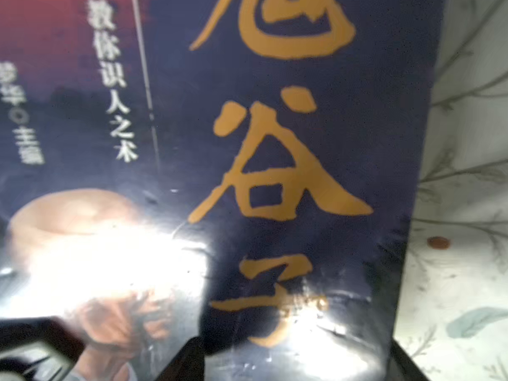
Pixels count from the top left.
In which lateral direction, left or right, does the cover at (252, 165) sit relative to the gripper? left
Estimate the distance between the camera and the cover at (252, 165). A rough figure will do. 7 cm
For the hand to aim right at the cover at (252, 165), up or down according to its camera? up
